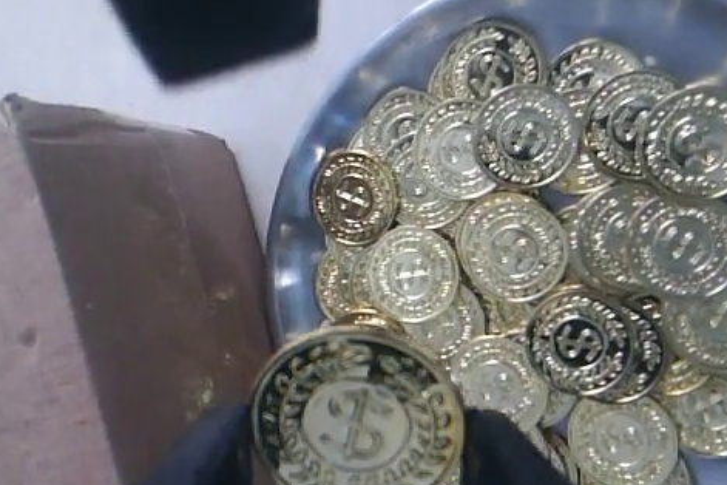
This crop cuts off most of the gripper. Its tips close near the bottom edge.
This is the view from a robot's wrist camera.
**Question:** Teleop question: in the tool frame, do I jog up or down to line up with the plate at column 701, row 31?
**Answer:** Shift up.

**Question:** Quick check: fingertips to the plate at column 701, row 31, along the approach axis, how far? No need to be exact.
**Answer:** Around 14 centimeters to go.

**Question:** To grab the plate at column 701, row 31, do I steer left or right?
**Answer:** Confirmed: right.

